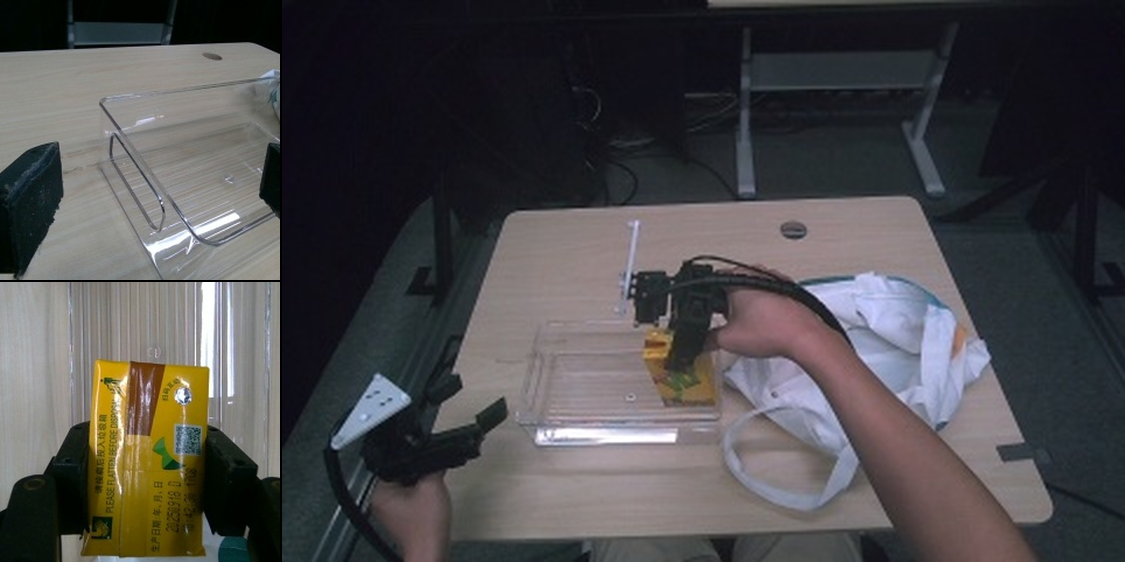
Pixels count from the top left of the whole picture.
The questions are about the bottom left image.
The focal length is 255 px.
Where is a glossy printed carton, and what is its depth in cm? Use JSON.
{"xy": [148, 457], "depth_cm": 7.1}
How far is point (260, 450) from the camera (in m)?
0.278
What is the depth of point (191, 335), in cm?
26.8
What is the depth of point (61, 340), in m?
0.262
